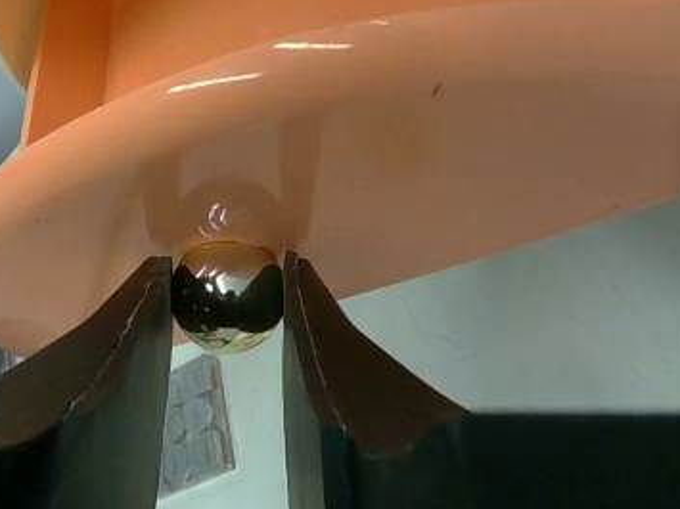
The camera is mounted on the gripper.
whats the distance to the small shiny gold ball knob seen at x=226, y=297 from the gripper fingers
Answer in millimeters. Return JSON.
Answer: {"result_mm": 11}
